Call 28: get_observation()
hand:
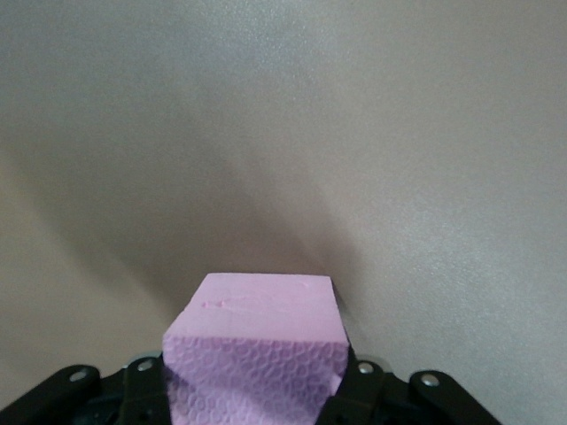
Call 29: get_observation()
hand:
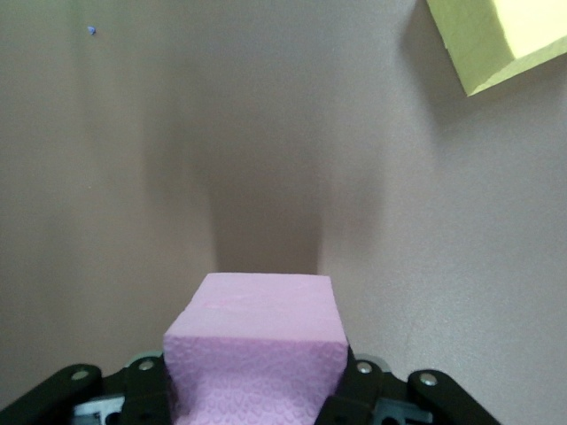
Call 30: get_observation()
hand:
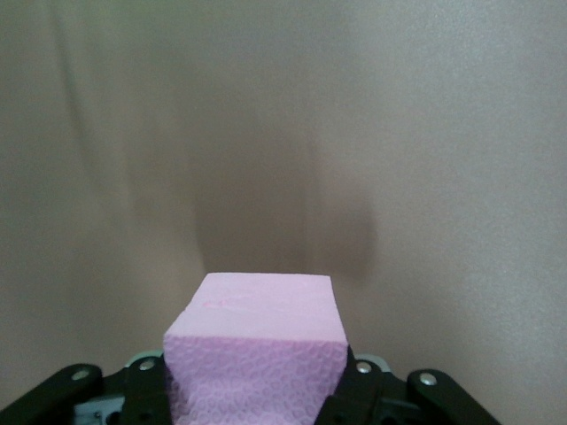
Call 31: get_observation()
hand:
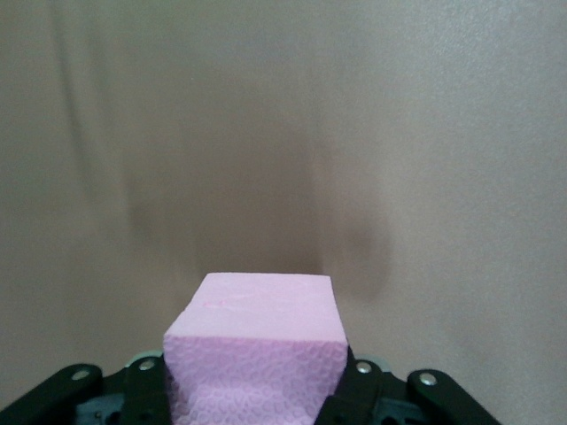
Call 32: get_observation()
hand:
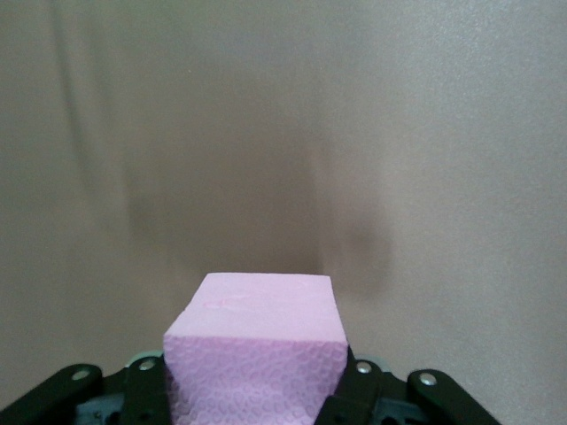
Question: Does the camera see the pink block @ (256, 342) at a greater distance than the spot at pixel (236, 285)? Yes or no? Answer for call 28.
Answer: no

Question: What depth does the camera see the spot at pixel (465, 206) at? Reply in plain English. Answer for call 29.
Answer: 18.6 centimetres, roughly.

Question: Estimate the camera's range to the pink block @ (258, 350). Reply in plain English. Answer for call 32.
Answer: It's about 10.5 centimetres away.

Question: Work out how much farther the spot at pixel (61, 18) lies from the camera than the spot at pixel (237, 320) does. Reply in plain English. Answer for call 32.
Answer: It's 9.4 centimetres farther away.

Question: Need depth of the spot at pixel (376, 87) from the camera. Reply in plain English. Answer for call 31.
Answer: 16.7 centimetres.

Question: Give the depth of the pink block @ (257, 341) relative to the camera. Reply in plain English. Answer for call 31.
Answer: Roughly 10.5 centimetres.

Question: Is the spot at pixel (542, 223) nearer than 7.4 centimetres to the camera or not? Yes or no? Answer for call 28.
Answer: no

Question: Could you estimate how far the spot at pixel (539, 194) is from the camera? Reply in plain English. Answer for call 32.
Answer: Roughly 15.1 centimetres from the viewpoint.

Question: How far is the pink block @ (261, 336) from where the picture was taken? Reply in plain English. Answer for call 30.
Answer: 11.0 centimetres.

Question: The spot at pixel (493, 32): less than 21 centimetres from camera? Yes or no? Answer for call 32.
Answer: yes

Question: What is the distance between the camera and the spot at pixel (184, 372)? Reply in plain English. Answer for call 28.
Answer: Approximately 11.1 centimetres.

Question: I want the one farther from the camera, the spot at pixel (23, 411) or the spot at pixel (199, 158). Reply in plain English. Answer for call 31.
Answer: Farther: the spot at pixel (199, 158)

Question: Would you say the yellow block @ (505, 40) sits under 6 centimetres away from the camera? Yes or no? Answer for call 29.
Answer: no

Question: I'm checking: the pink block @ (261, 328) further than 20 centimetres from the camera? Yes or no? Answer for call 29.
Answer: no

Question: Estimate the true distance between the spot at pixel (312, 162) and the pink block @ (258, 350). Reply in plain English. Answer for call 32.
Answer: I get 10.1 centimetres.

